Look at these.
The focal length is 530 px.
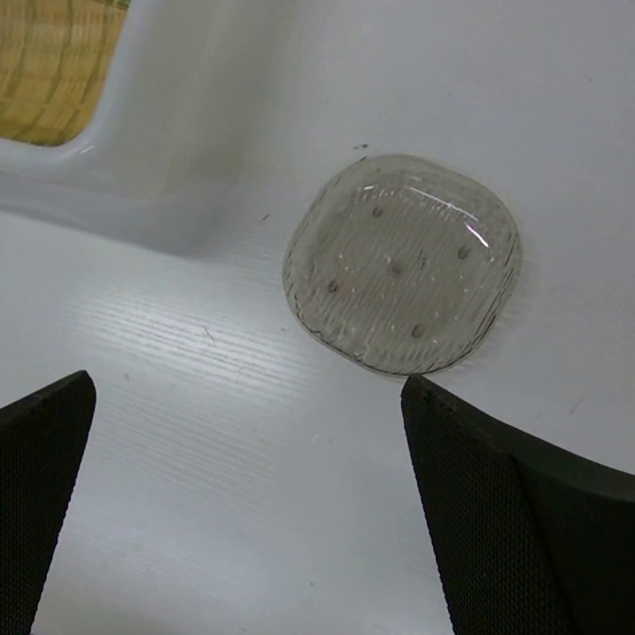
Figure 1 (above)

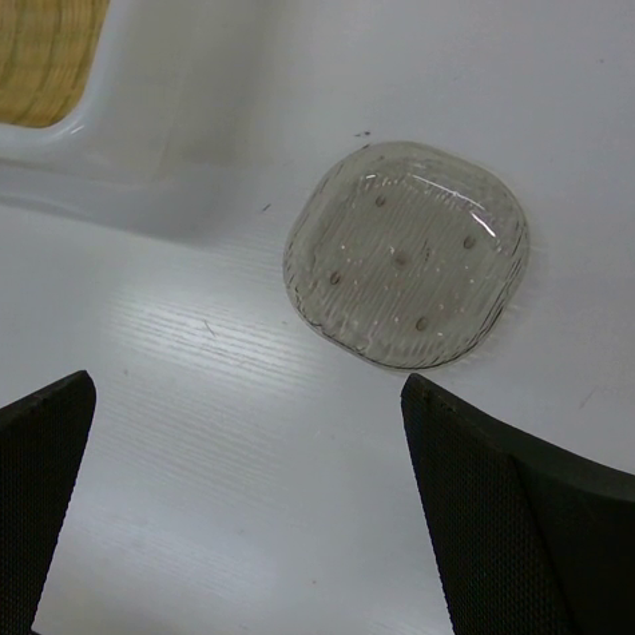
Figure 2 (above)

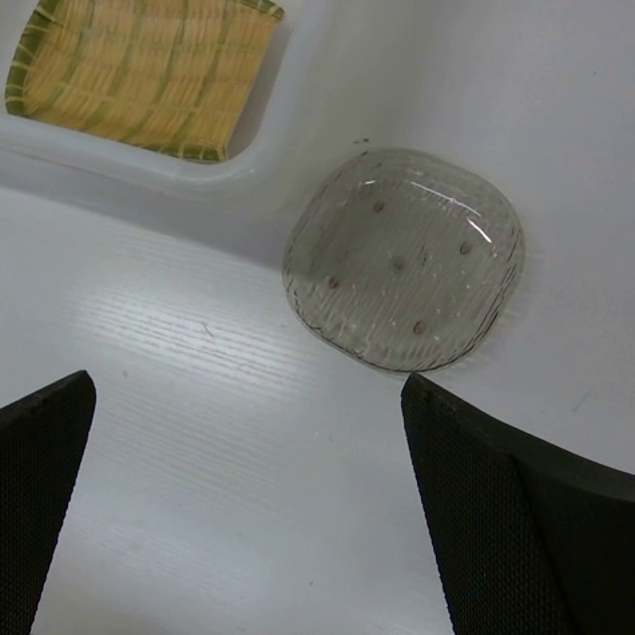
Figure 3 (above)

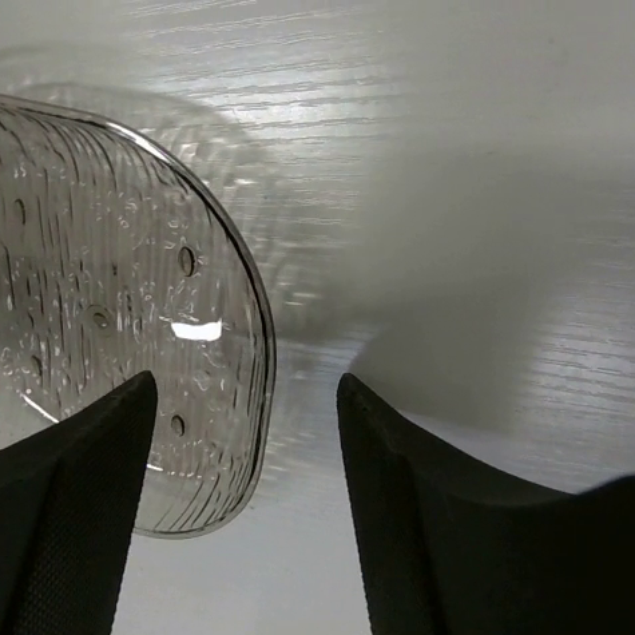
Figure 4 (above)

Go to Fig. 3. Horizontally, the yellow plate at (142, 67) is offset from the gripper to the left.
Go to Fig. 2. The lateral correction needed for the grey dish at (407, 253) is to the right.
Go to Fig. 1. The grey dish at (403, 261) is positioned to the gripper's right.
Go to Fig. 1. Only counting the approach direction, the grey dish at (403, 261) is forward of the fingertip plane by 18.1 cm.
